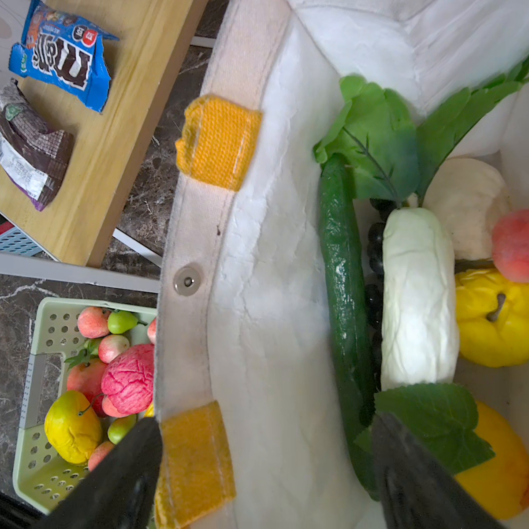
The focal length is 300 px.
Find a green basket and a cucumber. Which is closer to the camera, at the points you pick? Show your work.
Green basket: pixel (45, 478), depth ≈ 34.9 cm
Cucumber: pixel (339, 228), depth ≈ 19.9 cm
Compare the depths: 19.9 < 34.9
Answer: cucumber
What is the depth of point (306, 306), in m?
0.223
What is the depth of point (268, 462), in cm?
15.6
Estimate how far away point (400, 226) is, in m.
0.176
